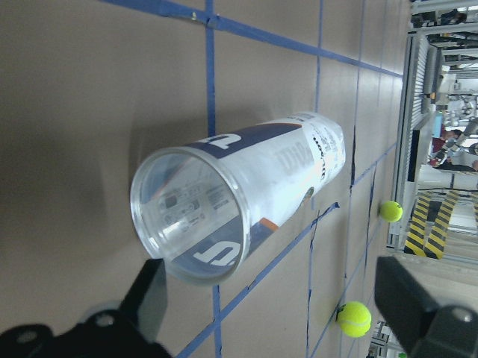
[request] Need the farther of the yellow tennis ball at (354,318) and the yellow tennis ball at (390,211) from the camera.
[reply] yellow tennis ball at (390,211)
